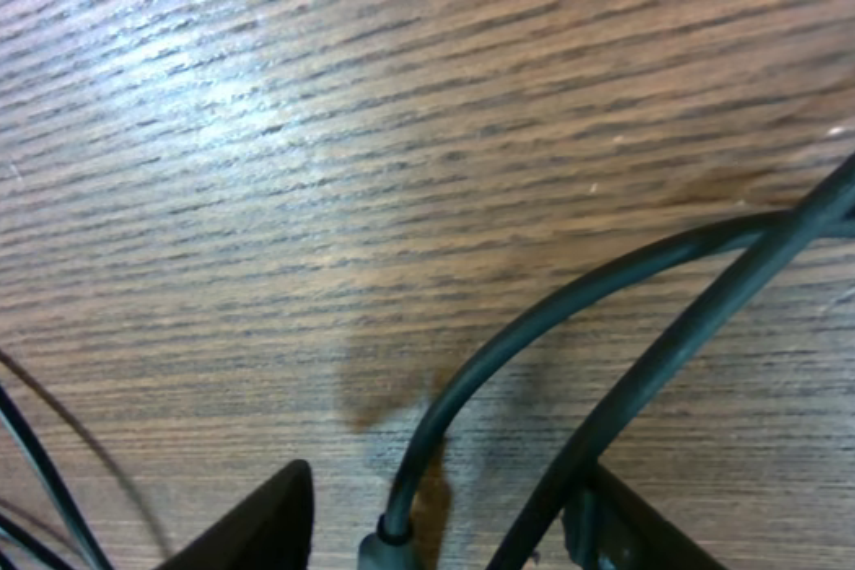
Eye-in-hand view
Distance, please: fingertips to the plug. about 24 millimetres
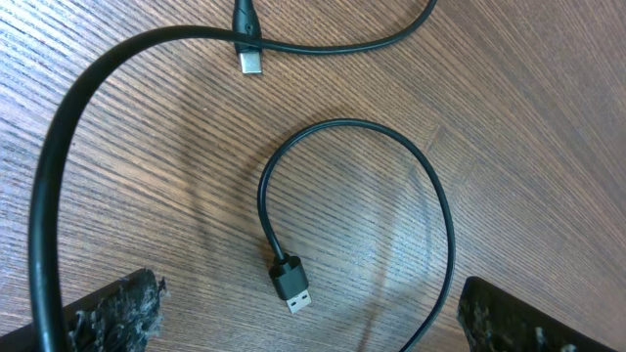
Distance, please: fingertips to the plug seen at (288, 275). about 49 millimetres
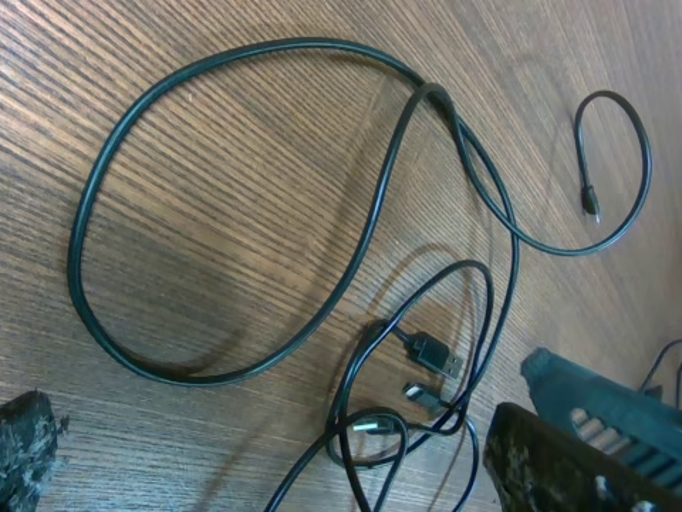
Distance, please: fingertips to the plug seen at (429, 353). about 160 millimetres
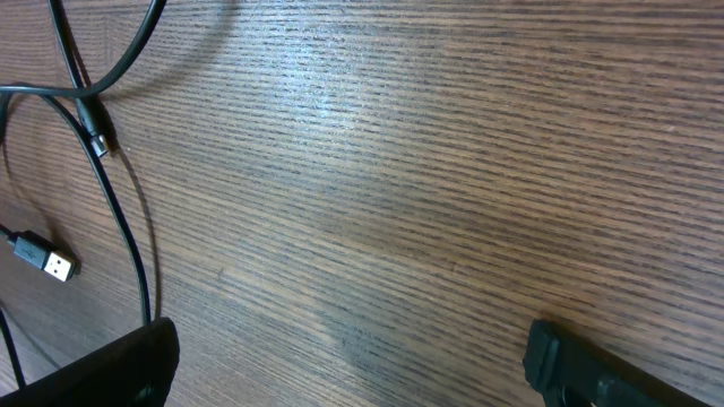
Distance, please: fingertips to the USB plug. about 184 millimetres
